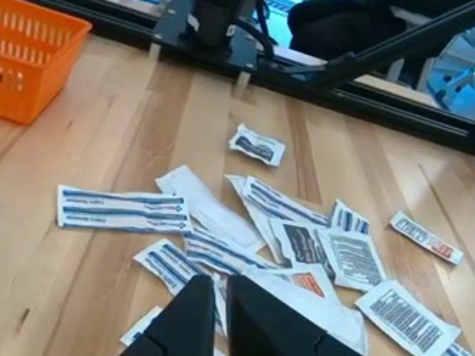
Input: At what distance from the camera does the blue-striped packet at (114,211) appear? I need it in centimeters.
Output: Somewhere near 31.2 centimeters.
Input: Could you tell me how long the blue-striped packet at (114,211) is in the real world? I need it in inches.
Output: It comes to about 3.5 inches.
